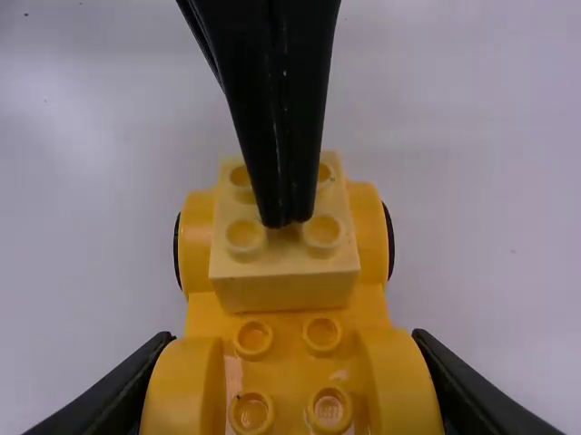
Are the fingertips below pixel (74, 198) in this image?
Yes.
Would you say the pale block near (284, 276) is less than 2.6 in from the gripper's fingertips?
Yes.
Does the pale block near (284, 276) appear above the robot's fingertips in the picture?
Yes.
